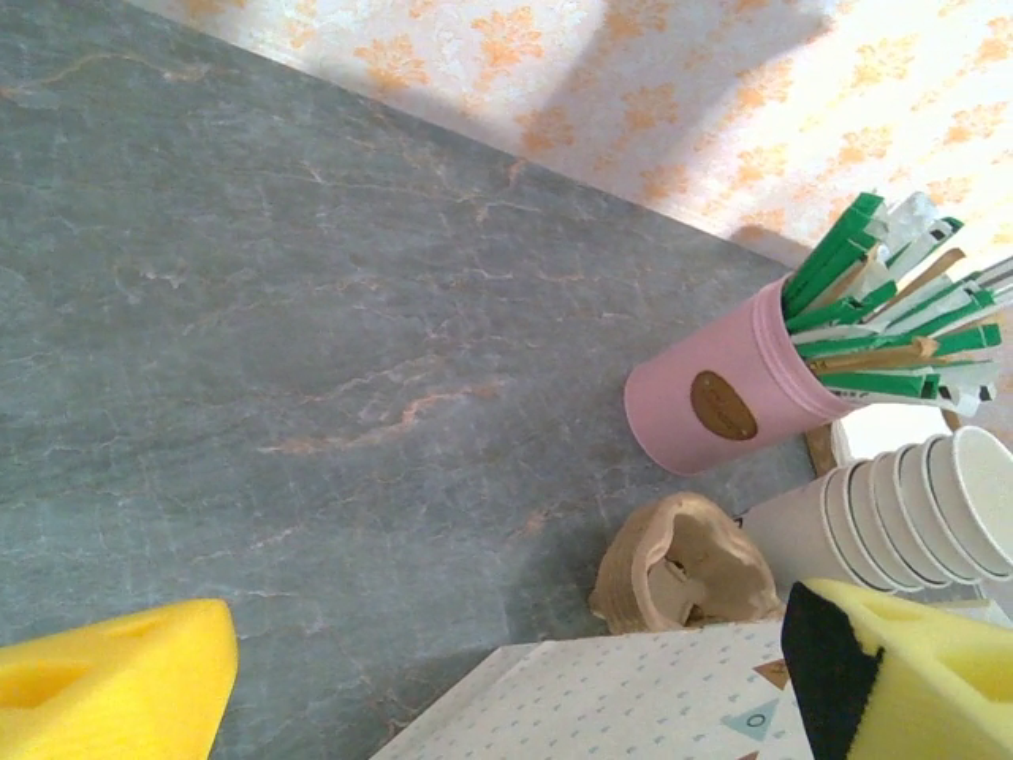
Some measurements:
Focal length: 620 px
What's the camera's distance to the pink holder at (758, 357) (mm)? 405 mm
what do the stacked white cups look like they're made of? they look like they're made of paper.
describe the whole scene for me a grey, marble-look surface runs up to a wall with orange floral wallpaper. on the right there's a pink container full of thin green, white and brown packets, with a stack of white cups and a crinkled tan pot next to it. a pale patterned box is at the bottom, and two yellow gripper fingers poke in from the lower corners.
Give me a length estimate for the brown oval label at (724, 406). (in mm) 55 mm
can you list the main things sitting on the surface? pink holder with packets, stacked cups, small tan pot, patterned box
